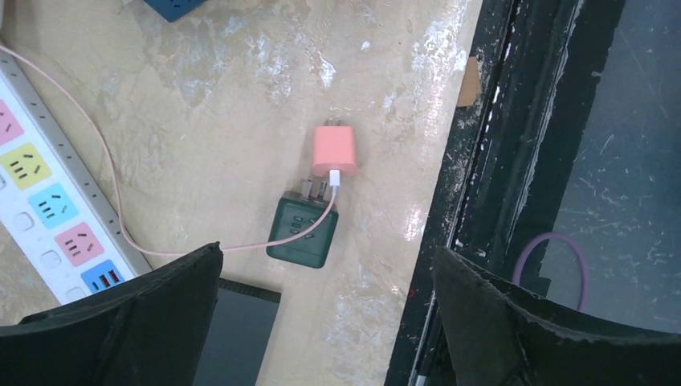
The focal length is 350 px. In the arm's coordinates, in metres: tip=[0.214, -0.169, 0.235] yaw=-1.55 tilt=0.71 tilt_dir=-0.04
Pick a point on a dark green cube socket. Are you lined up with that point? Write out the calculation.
Dark green cube socket: at (302, 251)
Where the gripper would land if lowered straight down: (325, 192)
Gap right in the image ≈ -0.022 m
Gap up in the image ≈ -0.049 m
Image right, in the arm's axes = (cos(yaw), sin(yaw)) = (cos(-1.55), sin(-1.55)) = (0.021, -1.000)
Image up, in the arm's axes = (-sin(yaw), cos(yaw)) = (1.000, 0.021)
Move = gap right × image right + gap up × image up = -0.022 × (0.021, -1.000) + (-0.049) × (1.000, 0.021) = (-0.049, 0.021) m
Goal = tip + move = (0.214, -0.169) + (-0.049, 0.021) = (0.165, -0.148) m
Length of the move = √((-0.049)² + 0.021²) = 0.053 m
Lined up (within 0.02 m)? 0.053 ≥ 0.02, so no
